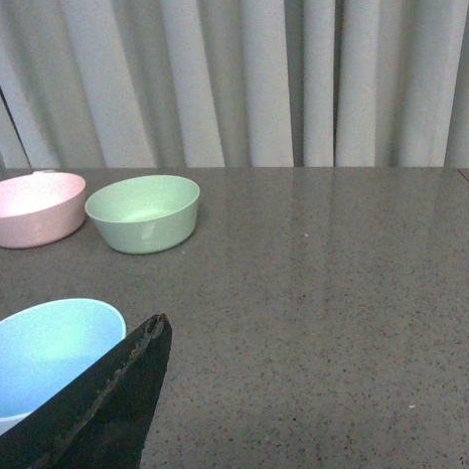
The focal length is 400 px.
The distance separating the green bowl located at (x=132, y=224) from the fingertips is 32.5 centimetres.
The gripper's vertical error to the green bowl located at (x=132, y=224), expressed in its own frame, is 11.6 centimetres down.
